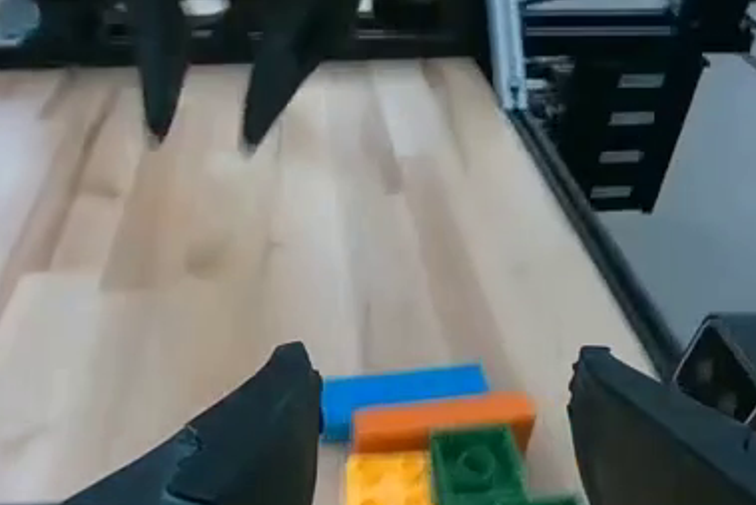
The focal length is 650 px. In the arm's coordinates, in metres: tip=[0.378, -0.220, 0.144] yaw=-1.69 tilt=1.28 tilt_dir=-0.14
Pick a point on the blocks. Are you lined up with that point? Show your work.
Blocks: pixel (441, 466)
Going straight down, the gripper lands: below the image
Error right in the image ≈ 0.020 m
Error up in the image ≈ 0.072 m
Image right, in the arm's axes = (cos(yaw), sin(yaw)) = (cos(-1.69), sin(-1.69)) = (-0.119, -0.993)
Image up, in the arm's axes = (-sin(yaw), cos(yaw)) = (0.993, -0.119)
Move = error right × image right + error up × image up = 0.020 × (-0.119, -0.993) + 0.072 × (0.993, -0.119) = (0.069, -0.028) m
Target = tip + move = (0.378, -0.220) + (0.069, -0.028) = (0.447, -0.248) m
Length of the move = √(0.069² + (-0.028)²) = 0.074 m
Lined up (within 0.02 m)? 0.074 ≥ 0.02, so no
